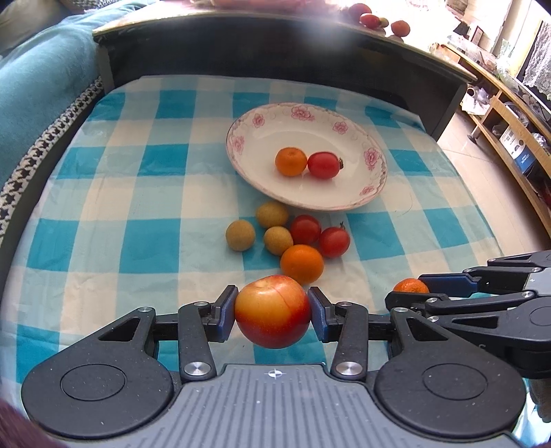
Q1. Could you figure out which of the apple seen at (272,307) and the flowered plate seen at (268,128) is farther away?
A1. the flowered plate

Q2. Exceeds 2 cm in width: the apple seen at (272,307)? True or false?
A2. true

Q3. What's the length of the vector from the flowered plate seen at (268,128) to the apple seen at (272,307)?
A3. about 25.4 cm

